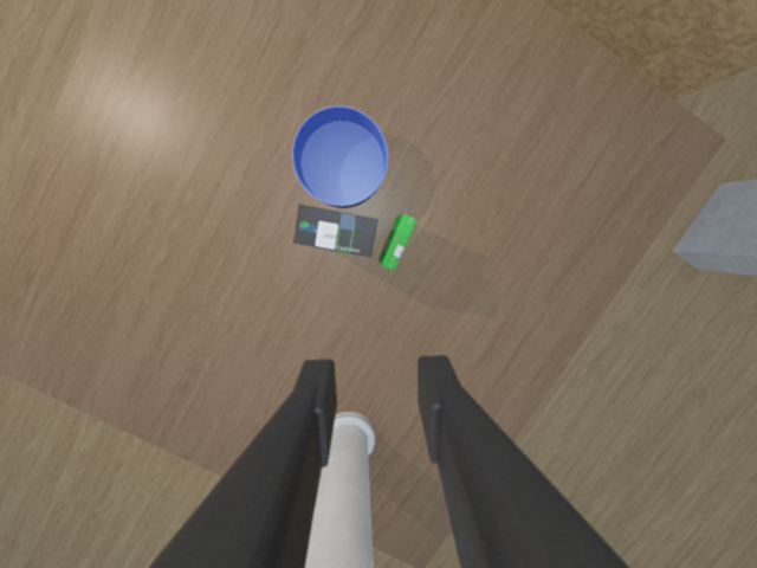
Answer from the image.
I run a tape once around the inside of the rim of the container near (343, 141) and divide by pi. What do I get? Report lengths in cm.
around 12.5 cm
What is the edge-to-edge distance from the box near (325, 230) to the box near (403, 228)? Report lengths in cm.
around 1.9 cm
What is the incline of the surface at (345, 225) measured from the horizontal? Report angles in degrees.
around 0 degrees
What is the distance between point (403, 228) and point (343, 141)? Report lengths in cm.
around 17.5 cm
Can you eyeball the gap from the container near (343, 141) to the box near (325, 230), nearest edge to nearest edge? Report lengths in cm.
around 1.1 cm
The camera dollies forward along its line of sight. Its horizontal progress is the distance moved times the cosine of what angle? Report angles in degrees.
around 80 degrees
